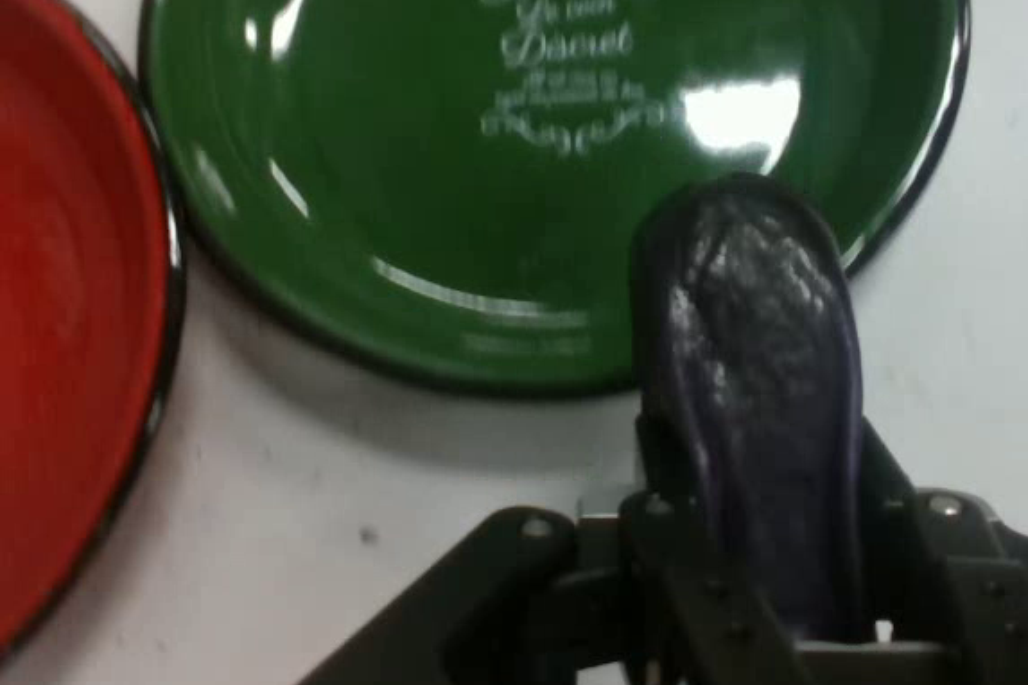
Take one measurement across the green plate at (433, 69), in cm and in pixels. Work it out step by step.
Physical size ≈ 20.8 cm
Opposite edges: (158, 121), (951, 121)
Apparent size = 951 − 158 = 793 px
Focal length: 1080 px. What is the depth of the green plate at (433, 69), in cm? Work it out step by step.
Depth = focal length × physical size ÷ apparent size = 1080 × 20.8 ÷ 793 = 28.3 cm
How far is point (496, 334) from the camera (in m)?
0.286
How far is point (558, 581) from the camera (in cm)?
13.0
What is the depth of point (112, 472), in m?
0.254
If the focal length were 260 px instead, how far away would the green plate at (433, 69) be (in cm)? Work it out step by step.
Depth = focal length × physical size ÷ apparent size = 260 × 20.8 ÷ 793 = 6.8 cm
